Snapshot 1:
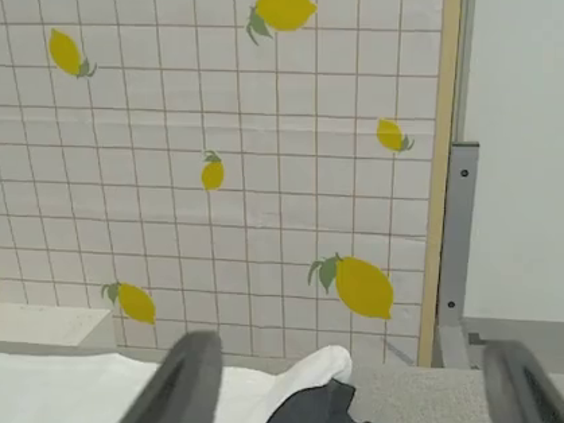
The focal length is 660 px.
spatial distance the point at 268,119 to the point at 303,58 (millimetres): 89
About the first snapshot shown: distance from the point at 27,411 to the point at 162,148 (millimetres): 603
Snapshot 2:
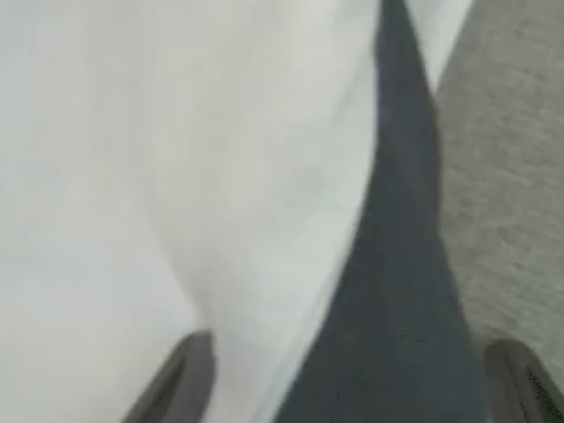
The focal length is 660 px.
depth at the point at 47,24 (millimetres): 121
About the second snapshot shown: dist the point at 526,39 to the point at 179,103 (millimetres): 54
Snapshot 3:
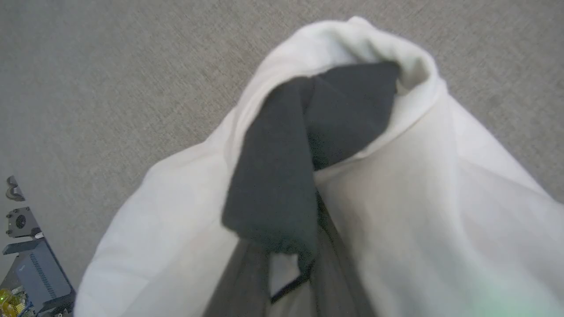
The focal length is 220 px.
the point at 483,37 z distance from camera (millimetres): 100
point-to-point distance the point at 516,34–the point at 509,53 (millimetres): 11
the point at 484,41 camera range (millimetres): 100
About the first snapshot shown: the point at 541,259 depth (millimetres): 1057
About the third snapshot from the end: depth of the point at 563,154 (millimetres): 1001
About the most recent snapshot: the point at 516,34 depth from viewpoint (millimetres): 98
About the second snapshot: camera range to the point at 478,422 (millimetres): 92
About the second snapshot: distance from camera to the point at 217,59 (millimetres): 107
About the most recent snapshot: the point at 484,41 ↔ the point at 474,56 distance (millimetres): 9
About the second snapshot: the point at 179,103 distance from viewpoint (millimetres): 110
